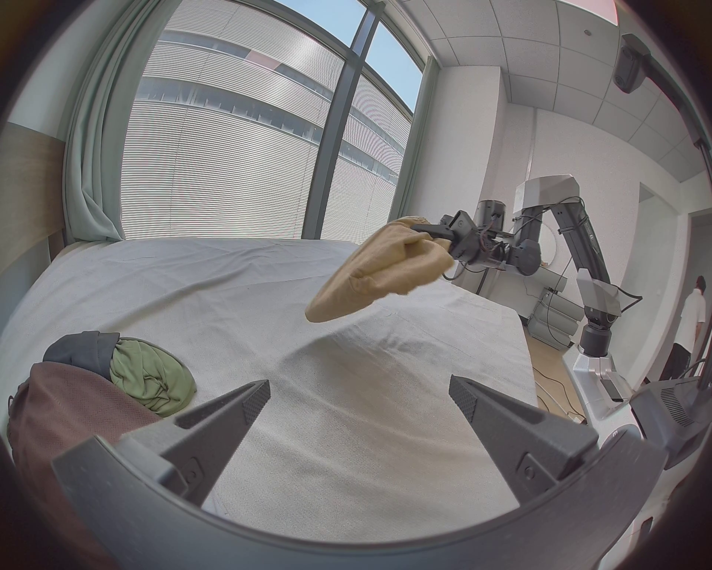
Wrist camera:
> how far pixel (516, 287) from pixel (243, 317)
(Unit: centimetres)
Around 289.8 cm
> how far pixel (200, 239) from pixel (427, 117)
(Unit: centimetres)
Around 252.4 cm
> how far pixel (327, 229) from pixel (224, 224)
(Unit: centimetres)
Around 83.0 cm
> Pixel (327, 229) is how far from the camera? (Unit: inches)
Around 63.7 in
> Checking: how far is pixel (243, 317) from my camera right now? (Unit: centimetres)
Around 37.3 cm
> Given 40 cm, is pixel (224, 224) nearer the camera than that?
No
